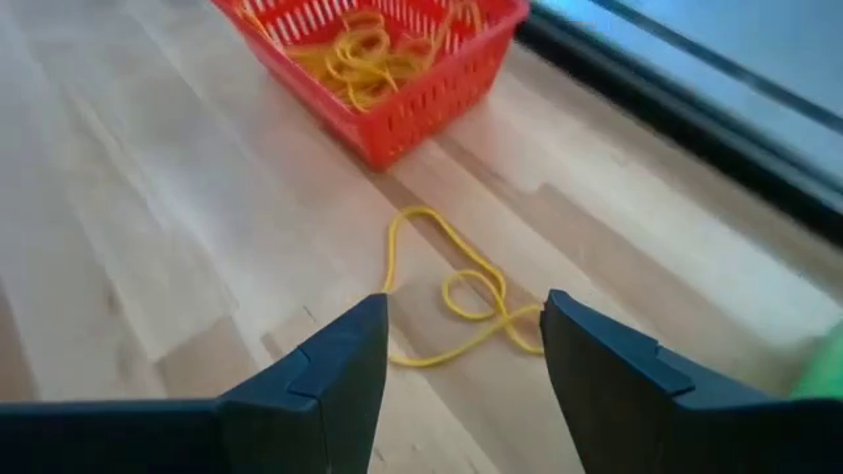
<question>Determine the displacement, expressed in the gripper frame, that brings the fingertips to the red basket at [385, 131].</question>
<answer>0.03 m to the left, 0.03 m up, 0.12 m forward</answer>
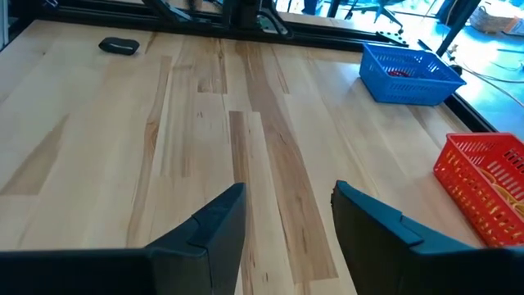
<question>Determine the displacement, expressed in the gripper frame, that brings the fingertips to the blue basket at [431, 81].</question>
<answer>0.25 m to the right, 0.01 m up, 0.34 m forward</answer>
